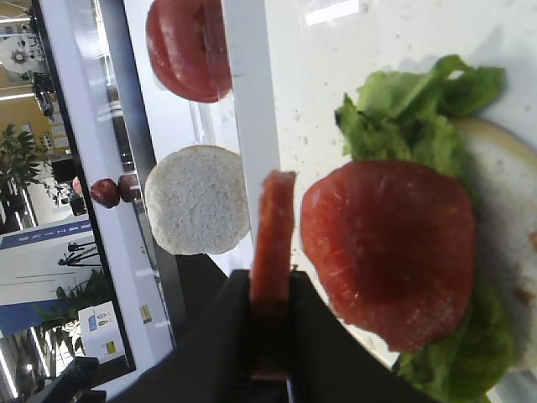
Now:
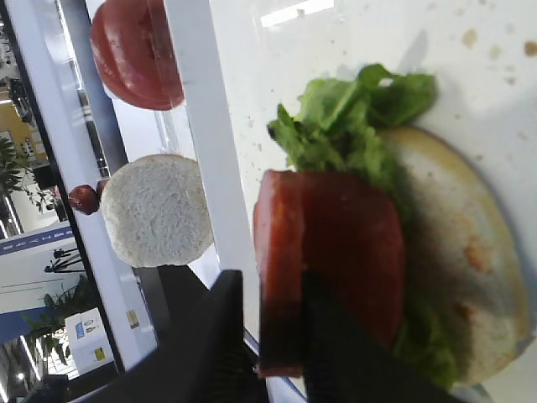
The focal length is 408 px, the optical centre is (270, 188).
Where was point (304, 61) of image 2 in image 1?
[364, 56]
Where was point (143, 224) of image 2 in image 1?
[183, 212]
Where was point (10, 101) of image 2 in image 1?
[33, 94]
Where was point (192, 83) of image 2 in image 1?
[242, 76]
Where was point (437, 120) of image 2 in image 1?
[505, 112]
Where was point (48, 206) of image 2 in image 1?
[63, 200]
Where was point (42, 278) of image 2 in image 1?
[55, 271]
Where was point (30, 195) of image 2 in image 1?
[48, 188]
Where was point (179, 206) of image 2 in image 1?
[217, 197]
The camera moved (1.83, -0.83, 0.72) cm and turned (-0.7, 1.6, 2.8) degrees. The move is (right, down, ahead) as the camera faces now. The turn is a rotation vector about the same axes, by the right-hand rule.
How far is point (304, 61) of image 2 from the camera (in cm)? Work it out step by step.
Same point in image 1: (364, 56)
Lens distortion: small
Corrected for the turn = (364, 56) rotated by (0.7, -1.6, -2.8) degrees = (346, 47)
Parallax in x = 346 - 304 = 42 px
Pixels from centre = 346 - 270 = 76 px
Depth = (focal length * move right - pixels from centre * move ahead) / parallax = (408 * 1.83 - 76 * 0.72) / 42 = (746.64 - 54.72) / 42 = 691.92 / 42 = 16.5 cm
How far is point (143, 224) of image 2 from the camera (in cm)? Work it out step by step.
Same point in image 1: (183, 212)
Lens distortion: small
Corrected for the turn = (183, 212) rotated by (0.7, -1.6, -2.8) degrees = (172, 212)
Parallax in x = 172 - 143 = 29 px
Pixels from centre = 172 - 270 = -98 px
Depth = (focal length * move right - pixels from centre * move ahead) / parallax = (408 * 1.83 - (-98) * 0.72) / 29 = (746.64 - (-70.56)) / 29 = 817.2 / 29 = 28.2 cm
